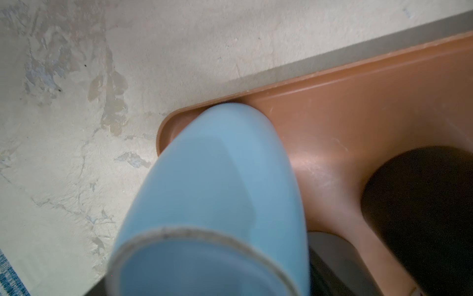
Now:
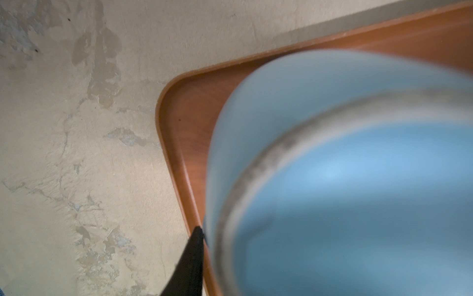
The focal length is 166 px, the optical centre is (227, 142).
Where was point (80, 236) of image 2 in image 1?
[96, 246]
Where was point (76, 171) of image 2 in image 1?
[92, 189]
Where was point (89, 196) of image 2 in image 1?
[103, 211]
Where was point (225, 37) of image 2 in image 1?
[213, 76]
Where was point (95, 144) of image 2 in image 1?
[107, 166]
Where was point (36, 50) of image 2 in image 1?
[59, 90]
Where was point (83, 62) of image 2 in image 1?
[96, 99]
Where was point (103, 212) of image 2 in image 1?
[115, 224]
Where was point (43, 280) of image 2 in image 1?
[64, 285]
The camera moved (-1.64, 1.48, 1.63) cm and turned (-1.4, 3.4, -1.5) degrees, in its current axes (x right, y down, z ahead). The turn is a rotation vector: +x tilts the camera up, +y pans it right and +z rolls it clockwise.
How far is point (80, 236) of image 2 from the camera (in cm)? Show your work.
Match in image 1: (96, 246)
Lens distortion: small, but non-square pixels can throw off triangulation
Estimated depth: about 20.1 cm
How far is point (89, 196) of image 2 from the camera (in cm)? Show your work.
Match in image 1: (103, 211)
Lens distortion: small, but non-square pixels can throw off triangulation
Estimated depth: about 17.9 cm
